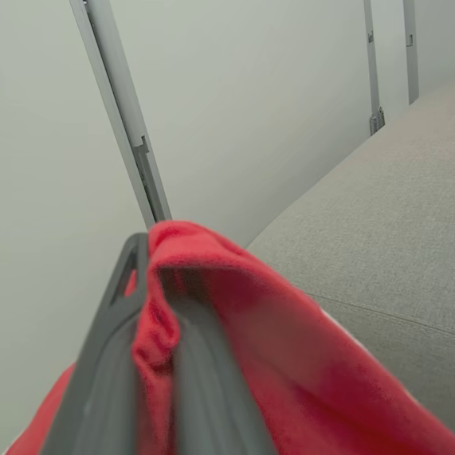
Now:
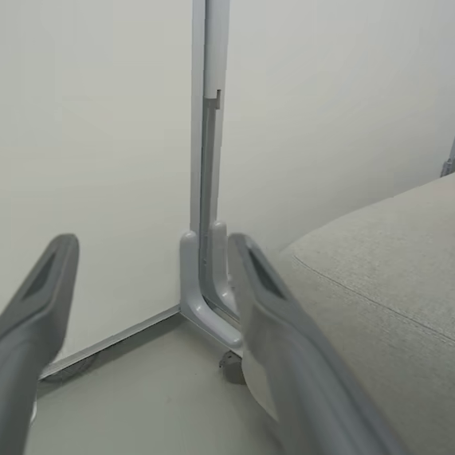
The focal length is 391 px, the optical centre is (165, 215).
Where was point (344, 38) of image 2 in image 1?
[239, 51]
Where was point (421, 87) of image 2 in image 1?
[325, 64]
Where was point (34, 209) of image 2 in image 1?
[11, 296]
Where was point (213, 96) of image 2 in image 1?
[140, 143]
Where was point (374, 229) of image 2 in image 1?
[301, 224]
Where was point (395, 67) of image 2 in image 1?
[294, 56]
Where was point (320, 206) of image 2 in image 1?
[269, 198]
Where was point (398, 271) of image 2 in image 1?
[323, 261]
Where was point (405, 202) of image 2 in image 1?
[326, 187]
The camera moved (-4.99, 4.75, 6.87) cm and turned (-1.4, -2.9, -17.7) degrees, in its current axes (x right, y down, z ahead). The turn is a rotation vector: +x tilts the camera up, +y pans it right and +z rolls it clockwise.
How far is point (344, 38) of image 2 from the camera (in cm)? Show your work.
Same point in image 1: (239, 51)
Lens distortion: small
With the camera's turn undone = (239, 51) rotated by (1.4, 2.9, 17.7) degrees = (309, 72)
Parallax in x = 309 - 344 = -35 px
Pixels from centre = 309 - 165 = 144 px
Depth = (focal length · move right - pixels from centre · move ahead) / parallax = (391 · (-4.99) - 144 · 6.87) / (-35) = (-1951.09 - 989.28) / (-35) = -2940.37 / (-35) = 84.0 cm
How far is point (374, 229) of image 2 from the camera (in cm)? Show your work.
Same point in image 1: (301, 224)
Lens distortion: small
With the camera's turn undone = (301, 224) rotated by (1.4, 2.9, 17.7) degrees = (315, 259)
Parallax in x = 315 - 374 = -59 px
Pixels from centre = 315 - 165 = 150 px
Depth = (focal length · move right - pixels from centre · move ahead) / parallax = (391 · (-4.99) - 150 · 6.87) / (-59) = (-1951.09 - 1030.5) / (-59) = -2981.59 / (-59) = 50.5 cm
